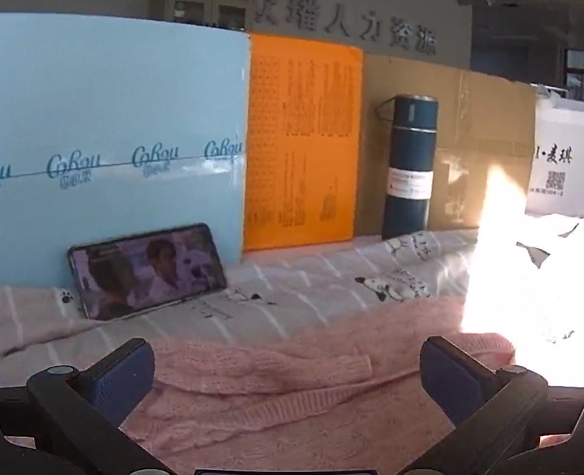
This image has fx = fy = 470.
Prompt: checking depth order, the spot at pixel (221, 221) or the spot at pixel (434, 47) nearer the camera?
Options: the spot at pixel (221, 221) | the spot at pixel (434, 47)
Response: the spot at pixel (221, 221)

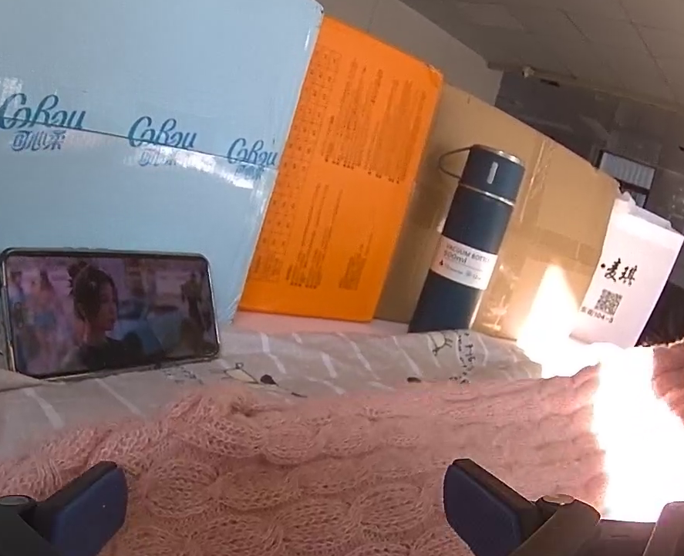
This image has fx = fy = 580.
Prompt: checking depth order, the spot at pixel (400, 223) or the spot at pixel (59, 372) nearer the camera?
Options: the spot at pixel (59, 372) | the spot at pixel (400, 223)
Response: the spot at pixel (59, 372)

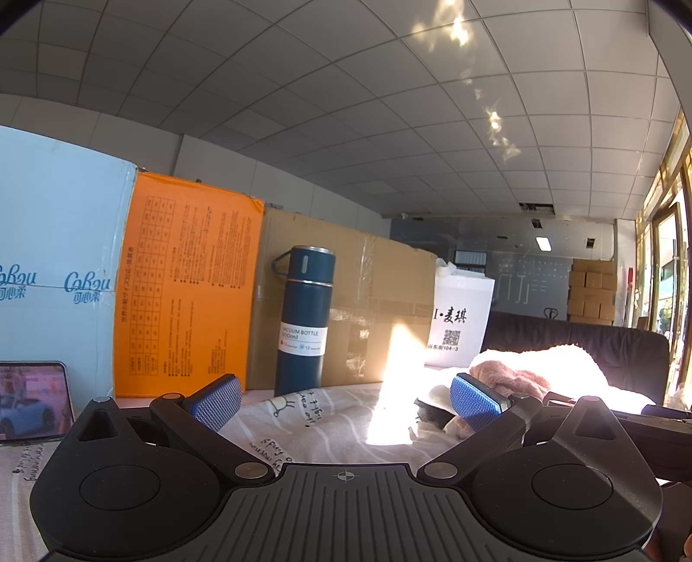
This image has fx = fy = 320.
Prompt: checking depth order, the spot at pixel (335, 215) or the spot at pixel (543, 162) nearer the camera?
Options: the spot at pixel (335, 215) | the spot at pixel (543, 162)
Response: the spot at pixel (543, 162)

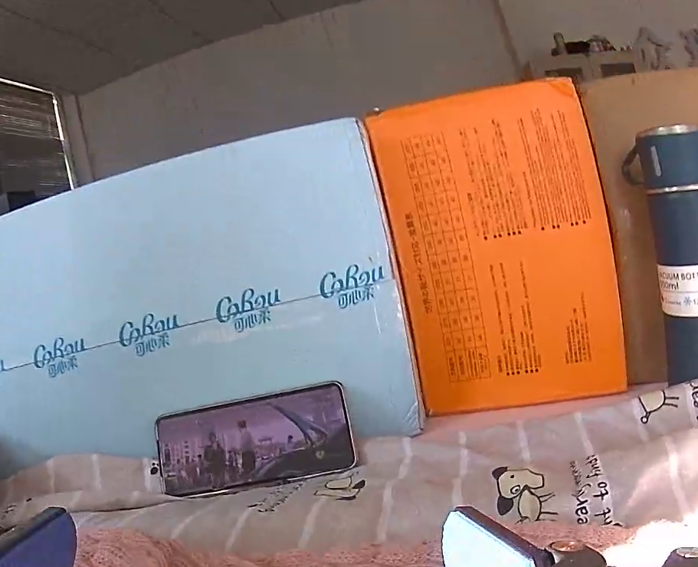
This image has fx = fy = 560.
Prompt: checking depth order, the spot at pixel (37, 267) or the spot at pixel (564, 37) nearer the camera?
Options: the spot at pixel (564, 37) | the spot at pixel (37, 267)
Response: the spot at pixel (37, 267)

